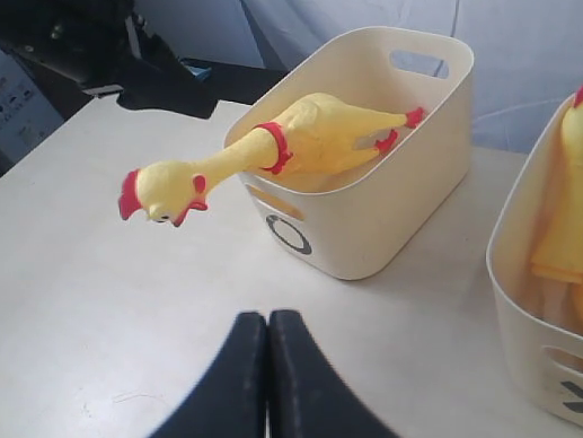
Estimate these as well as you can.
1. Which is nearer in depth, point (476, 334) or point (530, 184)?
point (530, 184)
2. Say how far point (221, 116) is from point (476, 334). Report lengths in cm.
52.8
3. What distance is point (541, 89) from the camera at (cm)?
73.4
